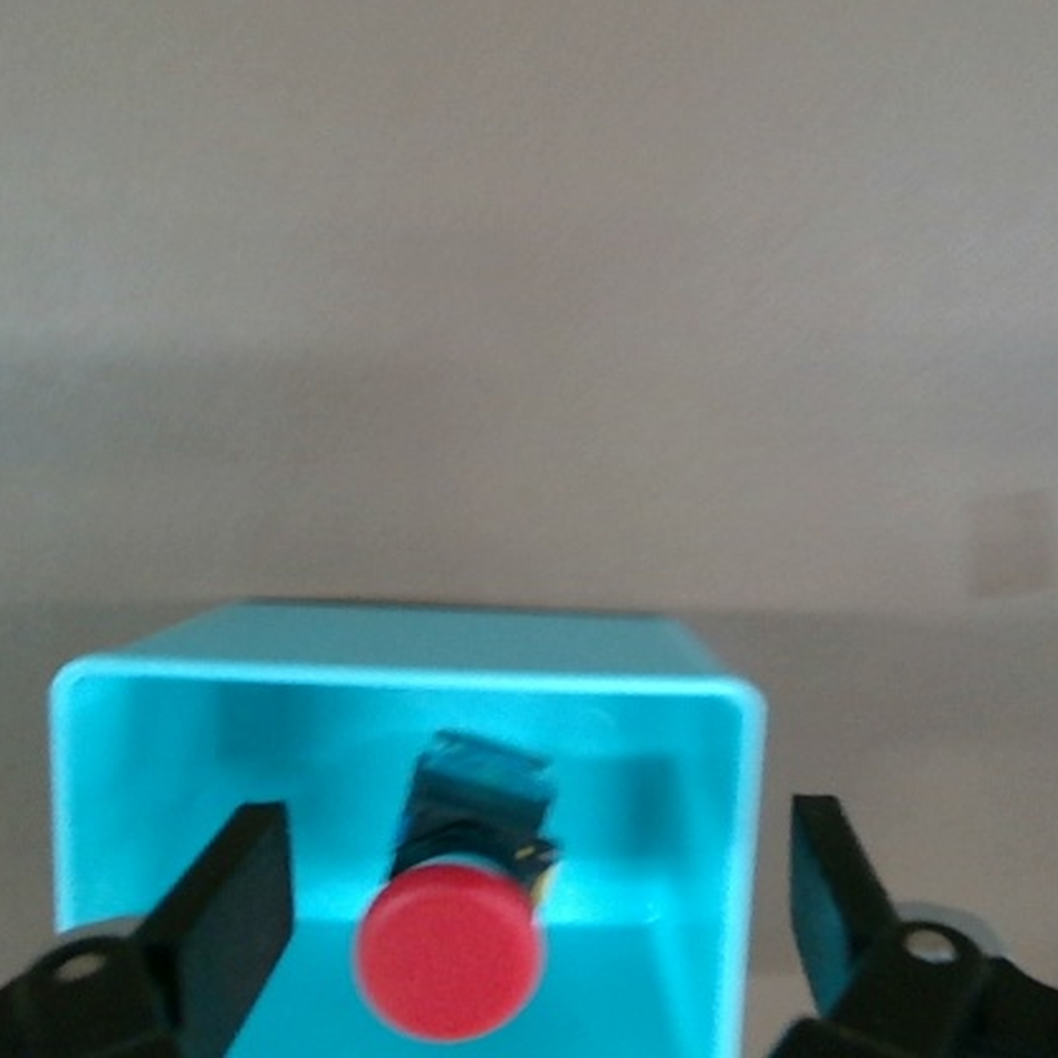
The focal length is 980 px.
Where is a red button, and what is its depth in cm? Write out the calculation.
Pixel: (450, 938)
Edges: (357, 951), (544, 951)
Span in pixels = 544 − 357 = 187 px
Real span ≈ 3.7 cm
Distance from the camera = focal length × real span ÷ span in pixels = 980 × 3.7 ÷ 187 = 19.4 cm
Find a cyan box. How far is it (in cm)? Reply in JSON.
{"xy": [309, 705], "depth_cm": 26.5}
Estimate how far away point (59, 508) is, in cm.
25.5
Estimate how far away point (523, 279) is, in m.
0.254
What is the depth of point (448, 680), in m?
0.200
